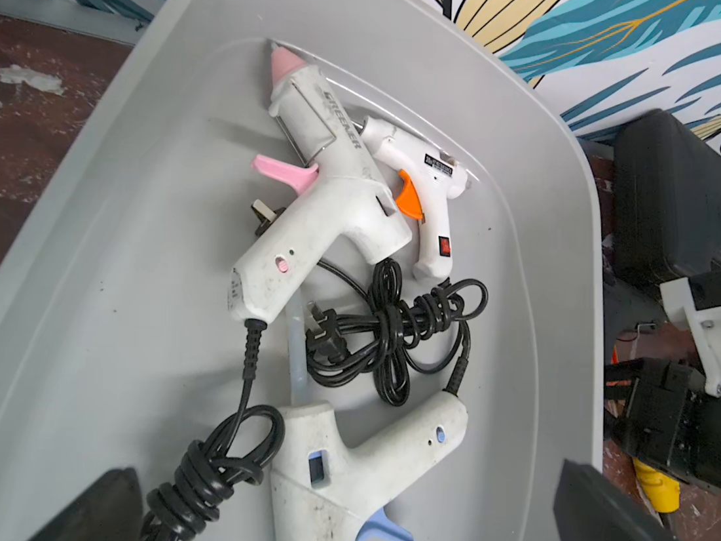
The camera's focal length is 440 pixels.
The Euclidean distance from the gripper fingertips to the white glue gun at pixel <333, 486> is 7 inches.
The Euclidean distance from the gripper fingertips to the pink trigger is 9 inches.
